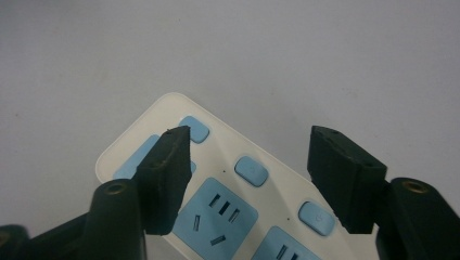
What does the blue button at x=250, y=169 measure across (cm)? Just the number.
1.1

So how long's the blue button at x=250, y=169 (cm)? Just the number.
1.7

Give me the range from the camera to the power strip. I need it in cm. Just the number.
12.2

